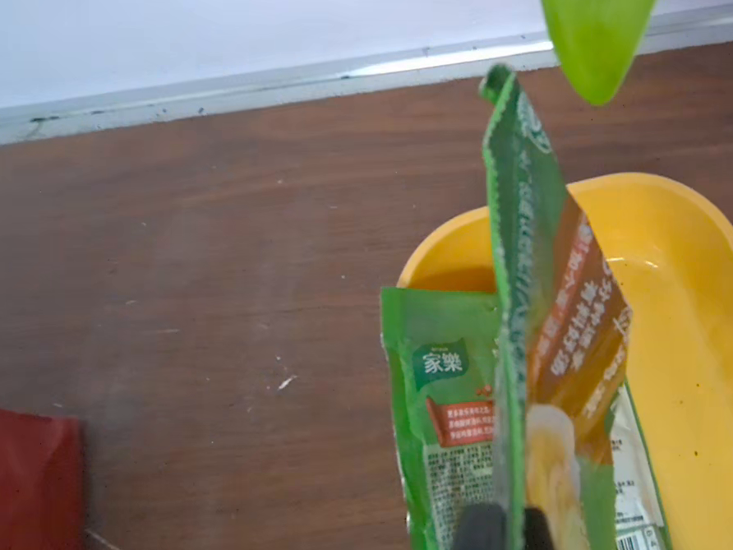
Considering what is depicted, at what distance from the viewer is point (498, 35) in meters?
0.399

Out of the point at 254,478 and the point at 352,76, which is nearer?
the point at 254,478

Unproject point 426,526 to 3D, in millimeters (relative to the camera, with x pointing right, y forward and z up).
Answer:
(25, 223, -89)

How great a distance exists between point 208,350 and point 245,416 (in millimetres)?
49

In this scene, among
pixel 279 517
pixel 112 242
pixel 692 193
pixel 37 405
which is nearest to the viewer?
pixel 692 193

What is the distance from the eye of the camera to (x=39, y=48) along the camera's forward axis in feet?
1.480

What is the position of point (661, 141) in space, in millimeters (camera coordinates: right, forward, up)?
(196, 331, 82)

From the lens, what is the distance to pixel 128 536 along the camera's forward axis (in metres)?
0.337

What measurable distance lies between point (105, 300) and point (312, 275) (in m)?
0.140

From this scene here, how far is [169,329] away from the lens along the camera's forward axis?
38.4 cm

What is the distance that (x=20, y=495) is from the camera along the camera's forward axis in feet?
1.029

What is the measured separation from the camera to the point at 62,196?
0.460 meters

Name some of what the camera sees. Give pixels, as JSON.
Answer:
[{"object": "held packet", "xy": [534, 256]}]

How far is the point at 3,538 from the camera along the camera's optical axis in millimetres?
298

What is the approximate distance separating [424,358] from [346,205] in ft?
0.533

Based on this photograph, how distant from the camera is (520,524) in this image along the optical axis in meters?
0.072

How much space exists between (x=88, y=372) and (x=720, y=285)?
0.371 metres

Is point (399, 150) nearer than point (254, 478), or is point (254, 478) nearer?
point (254, 478)
